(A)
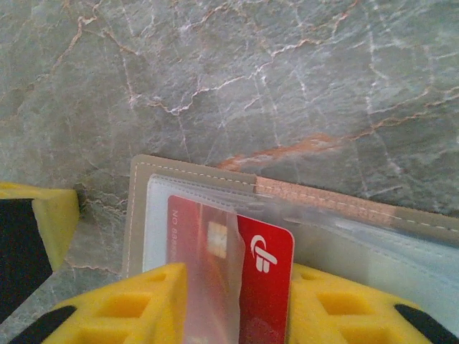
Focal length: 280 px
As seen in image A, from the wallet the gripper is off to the left.
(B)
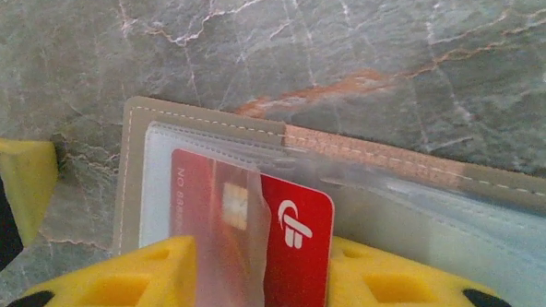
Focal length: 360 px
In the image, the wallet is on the right.
